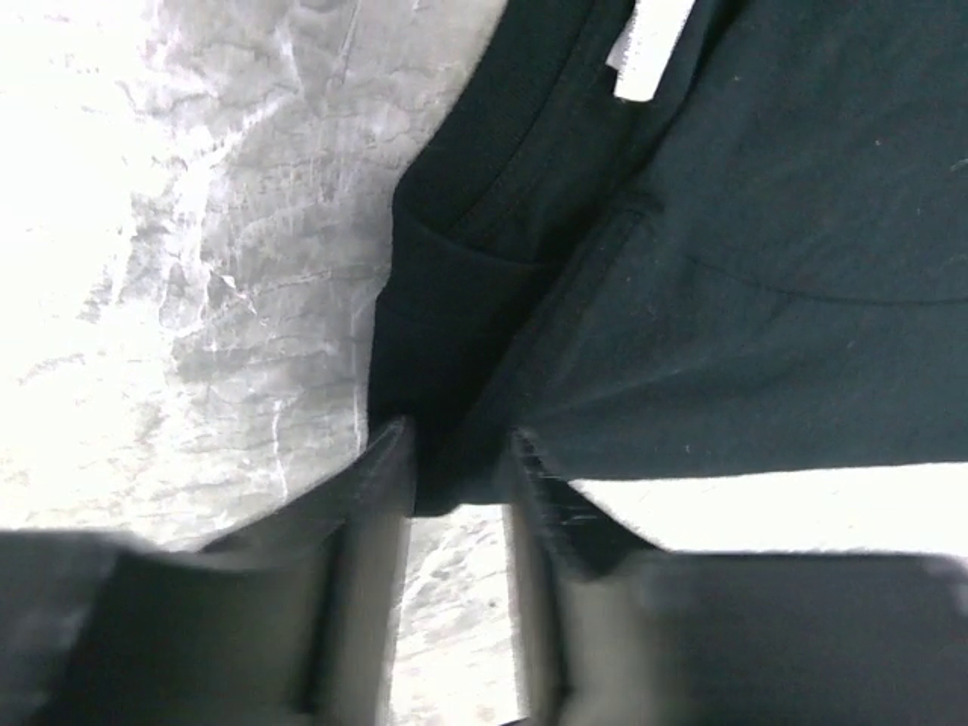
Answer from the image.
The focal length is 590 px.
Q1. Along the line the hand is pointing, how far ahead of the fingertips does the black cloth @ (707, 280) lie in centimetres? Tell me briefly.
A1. 6.0 centimeters ahead.

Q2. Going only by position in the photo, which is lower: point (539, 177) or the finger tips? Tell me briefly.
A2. In the photo, the finger tips appear lower than point (539, 177).

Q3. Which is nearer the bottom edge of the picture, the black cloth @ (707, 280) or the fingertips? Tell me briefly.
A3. The fingertips are nearer the bottom of the picture than the black cloth @ (707, 280).

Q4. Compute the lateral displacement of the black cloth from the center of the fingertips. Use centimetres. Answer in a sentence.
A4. It's 7.7 centimeters right.

